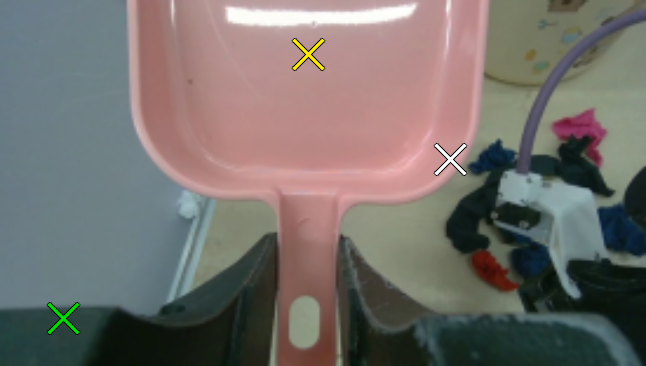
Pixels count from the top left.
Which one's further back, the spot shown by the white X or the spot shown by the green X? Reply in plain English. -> The spot shown by the white X, I'd say.
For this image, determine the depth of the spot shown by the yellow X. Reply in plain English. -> It's roughly 0.153m from the lens.
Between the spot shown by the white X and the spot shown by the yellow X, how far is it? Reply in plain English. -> The distance is about 0.079m.
